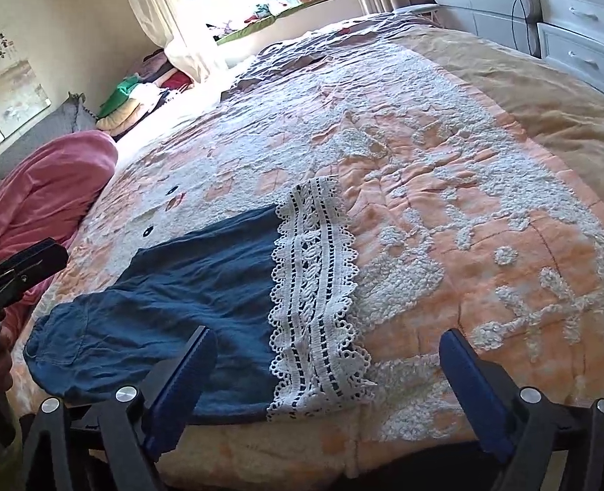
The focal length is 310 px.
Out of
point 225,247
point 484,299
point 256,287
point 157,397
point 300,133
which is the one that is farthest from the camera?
point 300,133

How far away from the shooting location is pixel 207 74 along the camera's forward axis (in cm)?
234.0

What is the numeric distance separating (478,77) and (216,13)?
3212 millimetres

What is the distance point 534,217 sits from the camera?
171 millimetres

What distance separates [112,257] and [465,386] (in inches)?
22.26

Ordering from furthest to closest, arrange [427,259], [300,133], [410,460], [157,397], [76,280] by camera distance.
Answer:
[76,280], [300,133], [427,259], [410,460], [157,397]

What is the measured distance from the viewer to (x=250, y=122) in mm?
601

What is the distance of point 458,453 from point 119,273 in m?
0.484

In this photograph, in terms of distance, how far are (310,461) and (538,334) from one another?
16.1 cm

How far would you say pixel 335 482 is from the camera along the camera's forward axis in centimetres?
14.7

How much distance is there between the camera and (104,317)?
30.9 cm

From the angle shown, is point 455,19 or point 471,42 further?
point 455,19

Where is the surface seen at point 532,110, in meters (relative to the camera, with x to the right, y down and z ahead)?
(0.262, -0.160, 0.250)

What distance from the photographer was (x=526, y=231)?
0.169 m

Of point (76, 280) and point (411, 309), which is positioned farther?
point (76, 280)

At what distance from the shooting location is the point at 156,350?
236mm

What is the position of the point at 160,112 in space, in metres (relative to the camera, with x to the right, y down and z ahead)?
(-0.914, -0.838, 1.645)

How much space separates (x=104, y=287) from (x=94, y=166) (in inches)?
29.10

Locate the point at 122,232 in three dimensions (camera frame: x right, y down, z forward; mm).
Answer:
(-358, -26, 527)

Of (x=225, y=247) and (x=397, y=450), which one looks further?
(x=225, y=247)

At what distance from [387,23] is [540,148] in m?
0.901

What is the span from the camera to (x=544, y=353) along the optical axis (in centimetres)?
12.6

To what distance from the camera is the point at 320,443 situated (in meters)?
0.158
